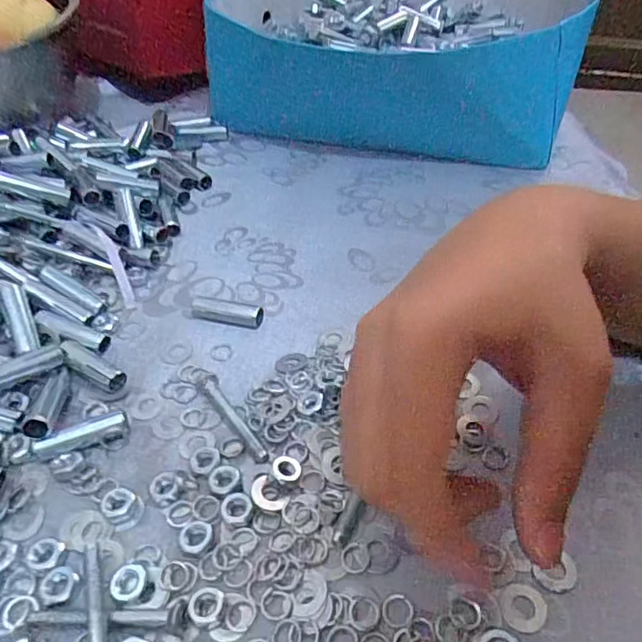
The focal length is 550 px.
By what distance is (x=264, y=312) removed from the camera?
1.026 feet

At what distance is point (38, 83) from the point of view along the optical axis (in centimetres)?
45.0

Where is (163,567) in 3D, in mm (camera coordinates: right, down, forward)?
(-60, 94, 210)

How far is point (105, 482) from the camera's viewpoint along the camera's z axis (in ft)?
0.788

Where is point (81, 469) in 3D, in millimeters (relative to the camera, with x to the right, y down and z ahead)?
(-104, 65, 246)

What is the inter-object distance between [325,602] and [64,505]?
118mm

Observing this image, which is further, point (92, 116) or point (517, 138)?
point (92, 116)

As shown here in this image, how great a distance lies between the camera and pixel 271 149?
0.456 m

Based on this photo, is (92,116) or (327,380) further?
(92,116)

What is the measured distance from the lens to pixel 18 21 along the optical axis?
0.443 meters

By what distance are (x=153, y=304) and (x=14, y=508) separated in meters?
0.129

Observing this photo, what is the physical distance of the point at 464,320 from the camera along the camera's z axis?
150mm

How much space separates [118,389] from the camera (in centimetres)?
27.5

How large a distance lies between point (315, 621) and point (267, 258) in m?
0.217

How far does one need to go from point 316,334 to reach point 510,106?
23.3 centimetres

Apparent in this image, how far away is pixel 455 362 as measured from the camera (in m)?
0.150

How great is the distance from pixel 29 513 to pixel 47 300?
0.395 feet

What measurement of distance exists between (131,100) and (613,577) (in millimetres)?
548

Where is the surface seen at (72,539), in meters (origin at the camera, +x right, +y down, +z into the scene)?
(-0.099, 0.087, 0.224)

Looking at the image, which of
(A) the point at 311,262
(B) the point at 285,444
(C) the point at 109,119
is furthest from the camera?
(C) the point at 109,119

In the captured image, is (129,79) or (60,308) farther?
(129,79)

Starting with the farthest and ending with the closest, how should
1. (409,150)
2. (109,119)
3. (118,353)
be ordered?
(109,119) > (409,150) > (118,353)

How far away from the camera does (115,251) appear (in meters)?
0.330
